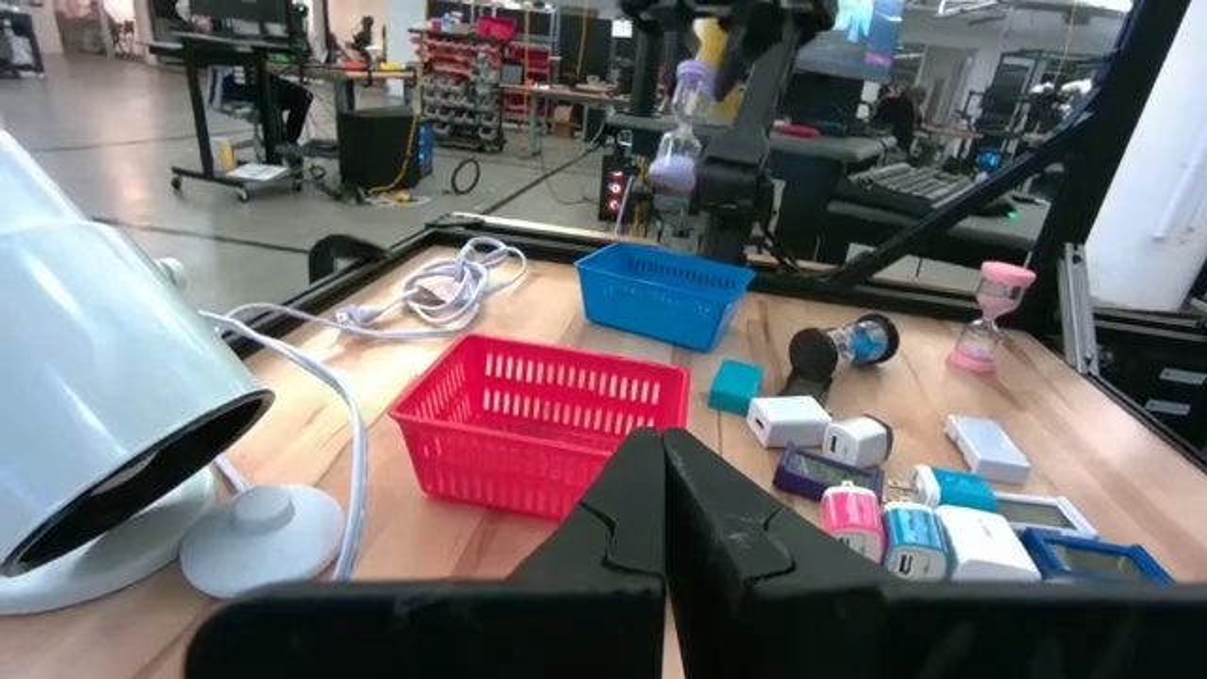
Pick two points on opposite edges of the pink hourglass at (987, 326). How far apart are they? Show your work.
Physical size ≈ 10.4 cm
Endpoints: (971, 370), (1010, 265)
Apparent size = sqrt((1010 - 971)^2 + (370 - 265)^2) = 112 px
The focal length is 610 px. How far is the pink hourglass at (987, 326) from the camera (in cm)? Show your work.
Distance from the camera = focal length * physical size / apparent size = 610 * 10.4 / 112 = 56.6 cm
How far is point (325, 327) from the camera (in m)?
0.52
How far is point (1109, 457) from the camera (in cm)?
46.0
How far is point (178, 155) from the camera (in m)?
4.42
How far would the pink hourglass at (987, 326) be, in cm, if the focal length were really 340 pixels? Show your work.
Distance from the camera = focal length * physical size / apparent size = 340 * 10.4 / 112 = 31.6 cm
